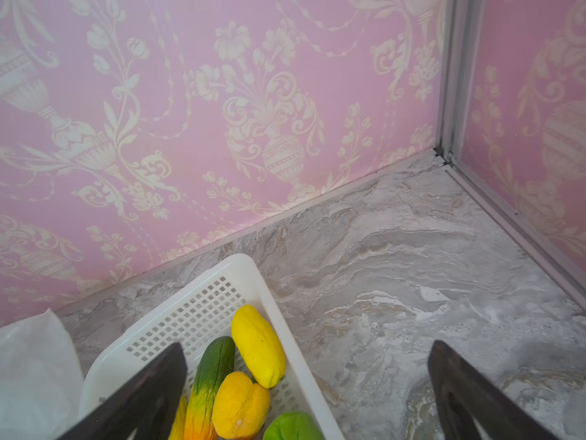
Operator: Between the spot at pixel <92, 379> and the spot at pixel <271, 276>, what's the distance? Use meters. Reply in plain English.
Robot: Between the spot at pixel <92, 379> and the spot at pixel <271, 276>, the distance is 0.275 m.
Operator: closer to camera: the spot at pixel <92, 379> or the spot at pixel <236, 411>? Reply in plain English.
Robot: From the camera's viewpoint, the closer of the spot at pixel <92, 379> and the spot at pixel <236, 411> is the spot at pixel <236, 411>.
Operator: what is distance between the spot at pixel <189, 17> and the spot at pixel <129, 175>
Use meters. Reply in plain English.
Robot: The segment joining the spot at pixel <189, 17> and the spot at pixel <129, 175> has a length of 0.267 m.
Operator: Which lies at the greater depth: the spot at pixel <129, 175> or the spot at pixel <535, 256>? Reply in plain English.
Robot: Between the spot at pixel <129, 175> and the spot at pixel <535, 256>, the greater distance from the camera belongs to the spot at pixel <129, 175>.
Operator: how far between the spot at pixel <535, 256> and the spot at pixel <236, 411>
Use meters. Reply in plain English.
Robot: Measured point to point, the spot at pixel <535, 256> and the spot at pixel <236, 411> are 0.424 m apart.
